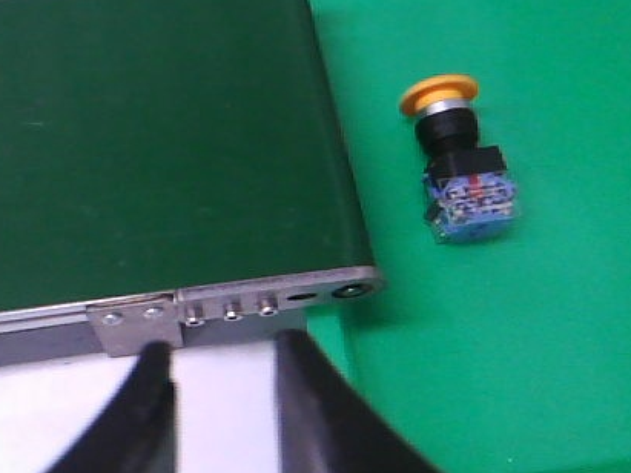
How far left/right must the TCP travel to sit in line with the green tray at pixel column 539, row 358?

Right 13.7 cm.

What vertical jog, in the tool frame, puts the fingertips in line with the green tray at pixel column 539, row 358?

Down 11.7 cm.

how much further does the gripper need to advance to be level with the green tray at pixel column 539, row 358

19.1 cm.

